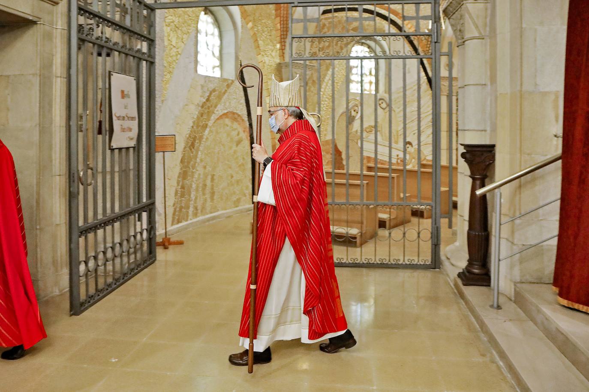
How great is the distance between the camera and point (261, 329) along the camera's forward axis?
315 centimetres

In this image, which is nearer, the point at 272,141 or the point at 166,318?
the point at 166,318

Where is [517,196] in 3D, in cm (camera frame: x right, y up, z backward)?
(170, 0, -402)

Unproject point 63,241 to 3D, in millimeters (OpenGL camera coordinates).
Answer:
(-1988, -389, -4531)

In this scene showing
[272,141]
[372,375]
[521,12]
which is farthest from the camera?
[272,141]

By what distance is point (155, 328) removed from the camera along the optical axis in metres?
3.83

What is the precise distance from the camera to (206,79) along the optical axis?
319 inches

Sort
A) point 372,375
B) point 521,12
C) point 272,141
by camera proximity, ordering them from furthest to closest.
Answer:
1. point 272,141
2. point 521,12
3. point 372,375

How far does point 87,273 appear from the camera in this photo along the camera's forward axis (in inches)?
162

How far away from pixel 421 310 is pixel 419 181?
1618mm

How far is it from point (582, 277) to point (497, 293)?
2.42 feet

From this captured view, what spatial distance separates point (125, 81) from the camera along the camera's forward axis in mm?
4750

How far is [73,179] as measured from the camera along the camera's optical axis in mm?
3871

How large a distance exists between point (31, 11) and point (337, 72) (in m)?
9.88

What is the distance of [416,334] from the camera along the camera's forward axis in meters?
3.74

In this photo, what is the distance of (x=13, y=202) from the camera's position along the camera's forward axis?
131 inches

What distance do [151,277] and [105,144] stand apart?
4.80 ft

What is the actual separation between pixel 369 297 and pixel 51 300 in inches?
106

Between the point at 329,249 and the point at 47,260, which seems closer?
the point at 329,249

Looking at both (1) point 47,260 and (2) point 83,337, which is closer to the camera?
(2) point 83,337

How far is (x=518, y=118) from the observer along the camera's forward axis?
157 inches

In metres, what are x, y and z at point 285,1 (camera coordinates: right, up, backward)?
(-0.09, 1.93, -5.21)

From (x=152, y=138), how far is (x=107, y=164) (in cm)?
53
